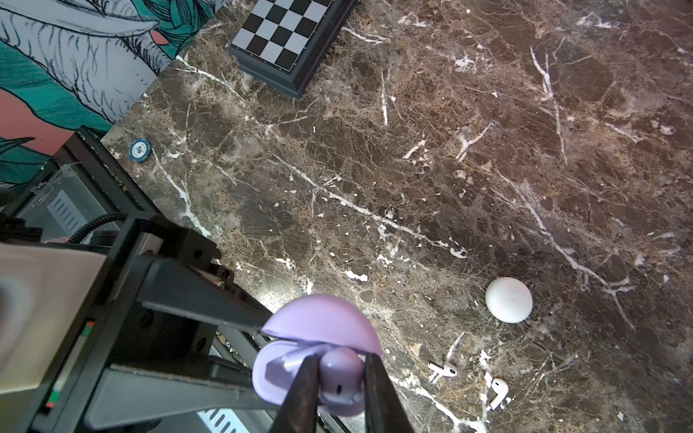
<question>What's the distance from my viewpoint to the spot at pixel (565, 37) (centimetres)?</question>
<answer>37.8</answer>
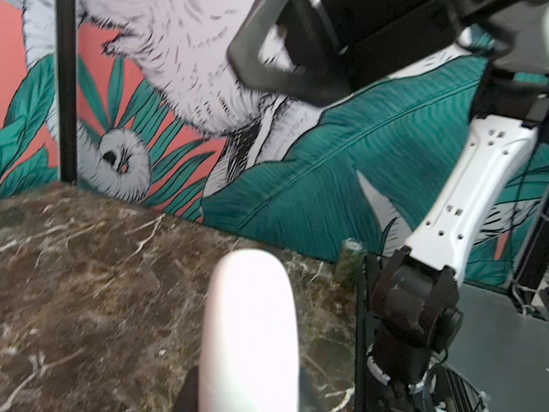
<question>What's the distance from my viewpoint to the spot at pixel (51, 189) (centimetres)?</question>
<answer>75.3</answer>
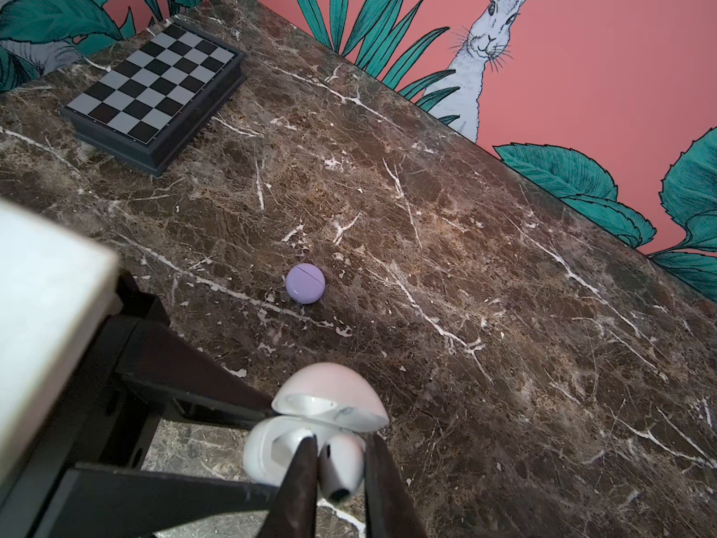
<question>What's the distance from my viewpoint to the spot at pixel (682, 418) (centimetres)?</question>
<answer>47.0</answer>
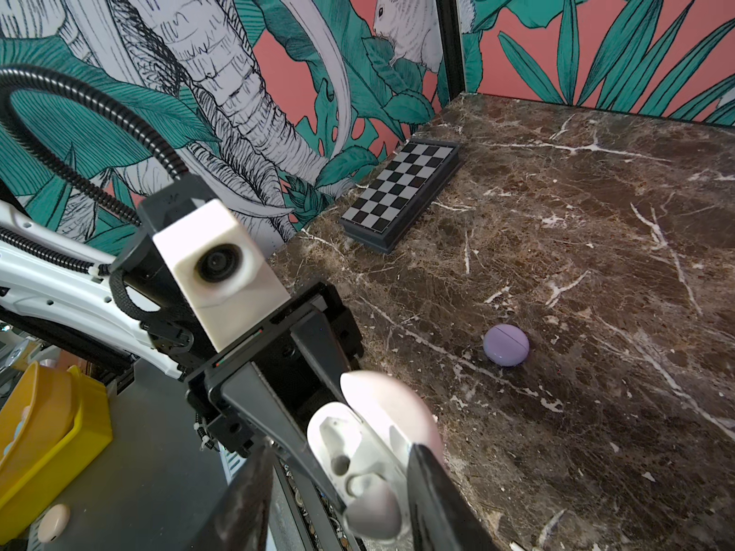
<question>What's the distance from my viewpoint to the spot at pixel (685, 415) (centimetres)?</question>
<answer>32.2</answer>
